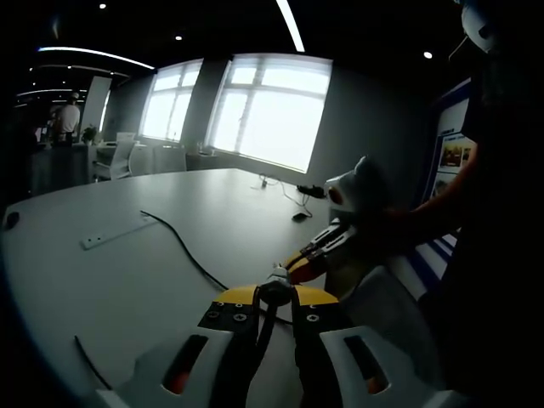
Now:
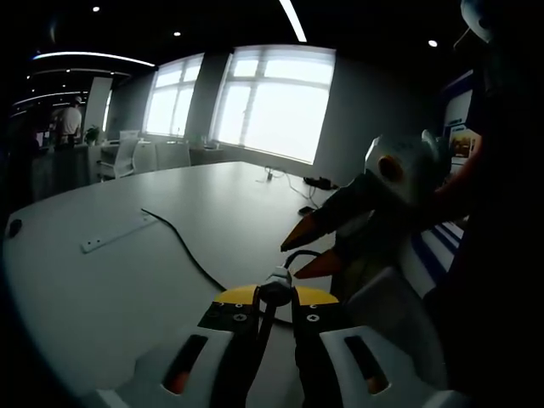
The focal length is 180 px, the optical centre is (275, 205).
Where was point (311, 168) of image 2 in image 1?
[304, 177]
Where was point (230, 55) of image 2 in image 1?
[229, 62]
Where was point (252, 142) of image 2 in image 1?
[246, 150]
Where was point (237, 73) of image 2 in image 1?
[235, 80]
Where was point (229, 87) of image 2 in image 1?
[226, 93]
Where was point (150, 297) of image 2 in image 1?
[152, 294]
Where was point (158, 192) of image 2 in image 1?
[156, 195]
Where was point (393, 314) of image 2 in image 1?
[385, 309]
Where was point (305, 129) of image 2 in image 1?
[300, 138]
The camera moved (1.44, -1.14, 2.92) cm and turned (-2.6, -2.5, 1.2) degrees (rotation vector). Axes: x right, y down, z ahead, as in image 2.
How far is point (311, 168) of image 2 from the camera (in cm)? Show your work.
Same point in image 1: (304, 177)
Lens distortion: small
With the camera's turn undone = (304, 177) rotated by (2.6, 2.5, -1.2) degrees = (312, 168)
Disparity in x = 312 - 311 = 1 px, too small to triangulate
Estimated depth: about 228.0 cm
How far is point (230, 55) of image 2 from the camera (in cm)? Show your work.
Same point in image 1: (229, 62)
Lens distortion: too large to triangulate
Estimated depth: about 234.2 cm
